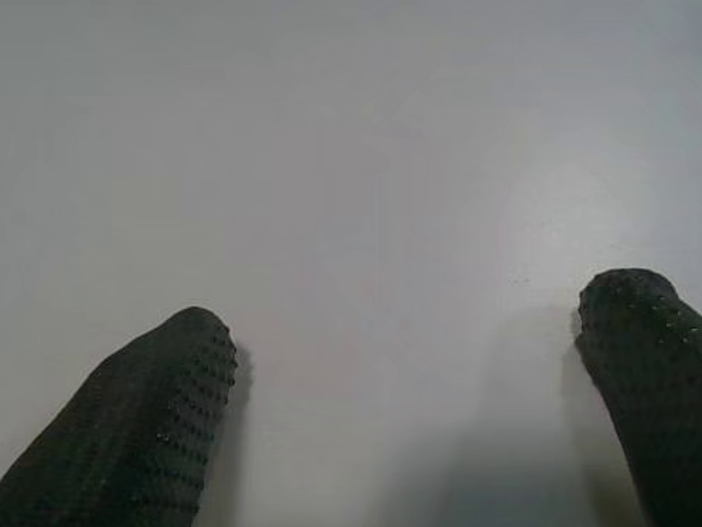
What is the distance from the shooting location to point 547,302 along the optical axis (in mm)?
113

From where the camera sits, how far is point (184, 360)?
0.080 meters

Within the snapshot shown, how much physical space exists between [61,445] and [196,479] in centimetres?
1.8

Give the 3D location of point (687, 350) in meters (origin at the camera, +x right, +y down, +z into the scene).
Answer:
(0.043, 0.011, 0.071)

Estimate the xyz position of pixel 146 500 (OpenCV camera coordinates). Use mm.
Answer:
(-24, 28, 66)

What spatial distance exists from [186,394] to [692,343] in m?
0.066

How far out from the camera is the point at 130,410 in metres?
0.069

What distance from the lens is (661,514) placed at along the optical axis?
84mm

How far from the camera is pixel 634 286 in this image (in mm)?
84

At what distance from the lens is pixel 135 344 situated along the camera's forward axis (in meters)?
0.082

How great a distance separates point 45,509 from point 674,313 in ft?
0.261

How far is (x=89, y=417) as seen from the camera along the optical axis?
0.216 ft

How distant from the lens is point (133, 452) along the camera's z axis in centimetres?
6.6

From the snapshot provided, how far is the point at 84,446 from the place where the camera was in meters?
0.063

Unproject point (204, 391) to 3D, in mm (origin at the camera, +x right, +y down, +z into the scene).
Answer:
(-20, 18, 80)

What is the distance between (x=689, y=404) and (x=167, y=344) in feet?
0.230
